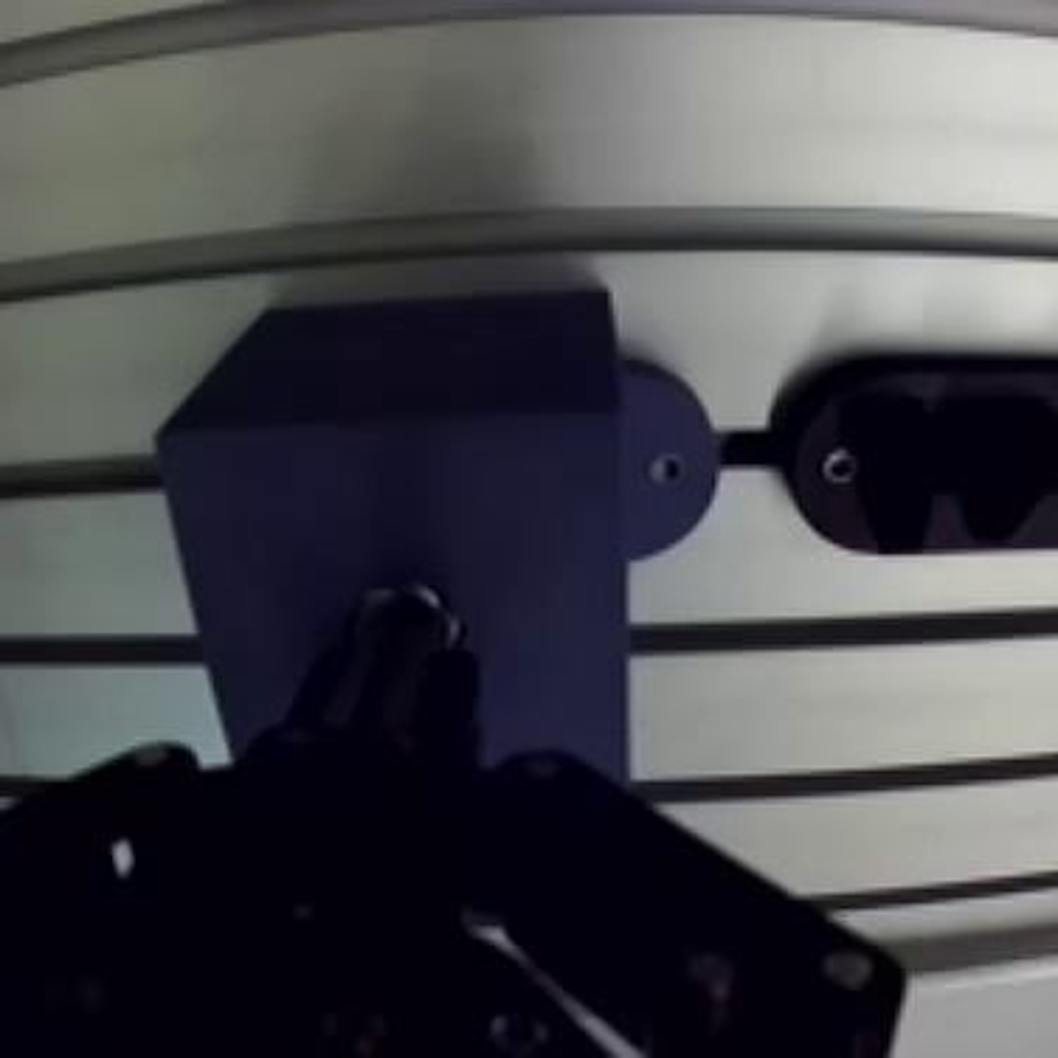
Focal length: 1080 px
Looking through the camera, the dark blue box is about 163 mm away.
